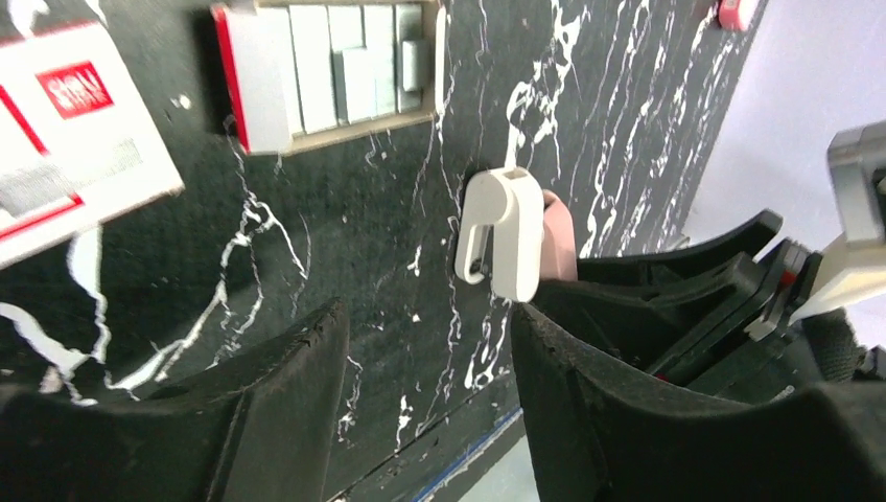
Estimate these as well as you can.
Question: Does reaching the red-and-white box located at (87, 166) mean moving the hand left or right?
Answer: left

